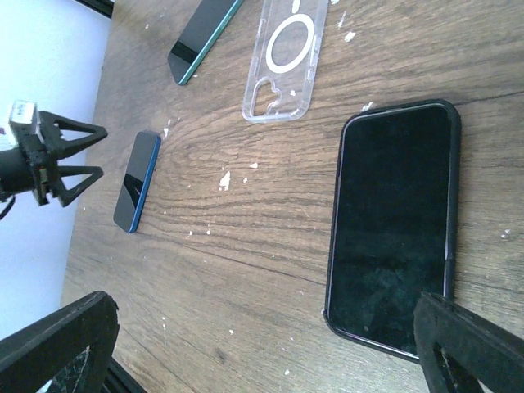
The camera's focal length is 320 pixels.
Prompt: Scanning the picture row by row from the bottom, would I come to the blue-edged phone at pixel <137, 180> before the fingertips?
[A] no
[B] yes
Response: [A] no

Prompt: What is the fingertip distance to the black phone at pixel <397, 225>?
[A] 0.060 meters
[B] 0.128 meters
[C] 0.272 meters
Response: [B] 0.128 meters

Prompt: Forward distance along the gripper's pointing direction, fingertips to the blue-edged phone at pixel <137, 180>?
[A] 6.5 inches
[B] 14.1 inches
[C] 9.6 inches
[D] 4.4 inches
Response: [B] 14.1 inches

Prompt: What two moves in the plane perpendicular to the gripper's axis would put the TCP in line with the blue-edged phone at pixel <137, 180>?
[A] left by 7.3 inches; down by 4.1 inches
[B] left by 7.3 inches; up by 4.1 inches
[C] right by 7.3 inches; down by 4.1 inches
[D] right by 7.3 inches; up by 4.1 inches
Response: [A] left by 7.3 inches; down by 4.1 inches

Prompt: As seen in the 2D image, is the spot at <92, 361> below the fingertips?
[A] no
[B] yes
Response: [B] yes

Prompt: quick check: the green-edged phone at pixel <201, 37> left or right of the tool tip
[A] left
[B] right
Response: [A] left

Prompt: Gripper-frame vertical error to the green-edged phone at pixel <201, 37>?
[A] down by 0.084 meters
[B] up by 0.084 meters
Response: [B] up by 0.084 meters

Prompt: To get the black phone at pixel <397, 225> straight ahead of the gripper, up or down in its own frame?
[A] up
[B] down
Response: [B] down

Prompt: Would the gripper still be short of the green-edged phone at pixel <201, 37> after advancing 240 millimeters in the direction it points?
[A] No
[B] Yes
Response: [B] Yes

